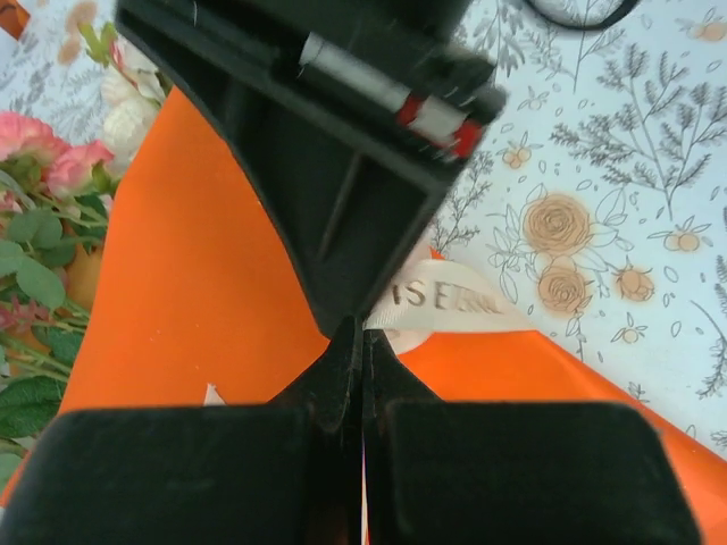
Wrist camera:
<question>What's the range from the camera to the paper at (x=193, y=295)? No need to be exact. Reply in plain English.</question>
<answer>The paper at (x=193, y=295) lies at roughly 28 centimetres from the camera.</answer>
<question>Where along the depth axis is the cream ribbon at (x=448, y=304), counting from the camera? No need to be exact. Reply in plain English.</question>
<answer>From the lens, the cream ribbon at (x=448, y=304) is about 17 centimetres away.</answer>
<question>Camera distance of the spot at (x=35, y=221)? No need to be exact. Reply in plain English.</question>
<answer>The camera sees the spot at (x=35, y=221) at a depth of 32 centimetres.</answer>
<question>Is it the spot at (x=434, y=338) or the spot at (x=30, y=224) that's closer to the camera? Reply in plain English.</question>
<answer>The spot at (x=434, y=338) and the spot at (x=30, y=224) differ in depth, and the closer of them is the spot at (x=434, y=338).</answer>
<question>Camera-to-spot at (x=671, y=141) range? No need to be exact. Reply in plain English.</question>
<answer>Seen from the camera, the spot at (x=671, y=141) lies at a depth of 27 centimetres.</answer>
